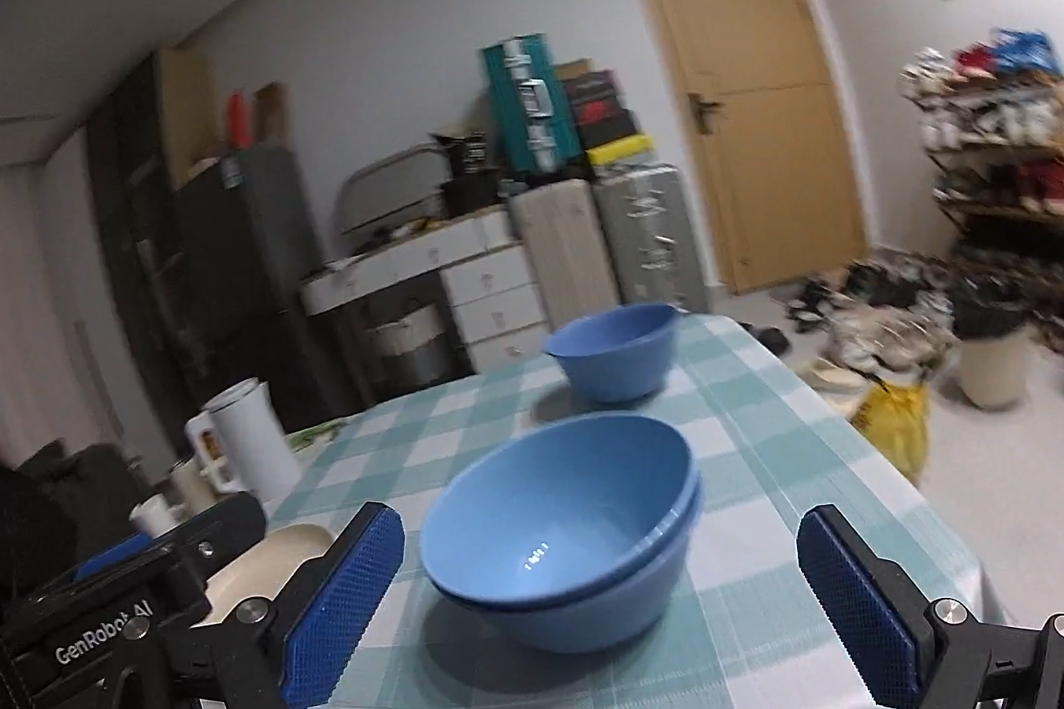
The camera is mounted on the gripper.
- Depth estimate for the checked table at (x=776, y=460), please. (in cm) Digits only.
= 38.3
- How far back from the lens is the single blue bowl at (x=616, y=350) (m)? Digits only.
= 0.493
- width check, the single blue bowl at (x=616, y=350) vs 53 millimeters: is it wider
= Yep
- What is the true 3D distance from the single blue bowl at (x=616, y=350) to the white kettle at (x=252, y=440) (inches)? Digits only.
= 28.0
